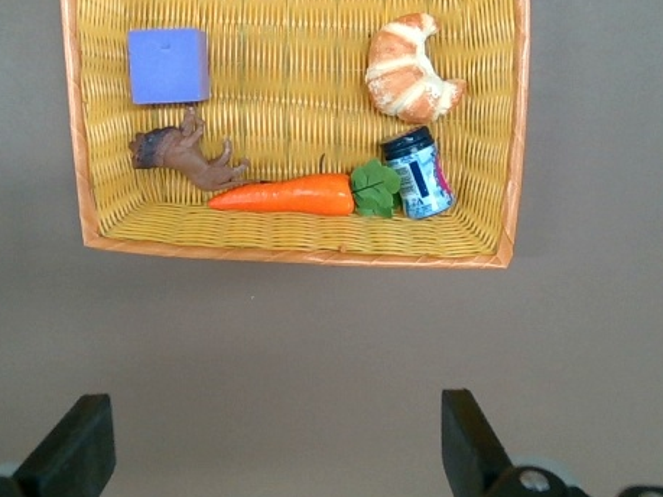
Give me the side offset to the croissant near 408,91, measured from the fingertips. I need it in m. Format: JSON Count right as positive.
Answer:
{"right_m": 0.095}
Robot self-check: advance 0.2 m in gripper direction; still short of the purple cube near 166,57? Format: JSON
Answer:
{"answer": true}
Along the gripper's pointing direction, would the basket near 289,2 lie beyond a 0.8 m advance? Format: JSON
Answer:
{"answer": false}
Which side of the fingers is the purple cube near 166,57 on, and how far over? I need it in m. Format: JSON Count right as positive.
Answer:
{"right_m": -0.115}
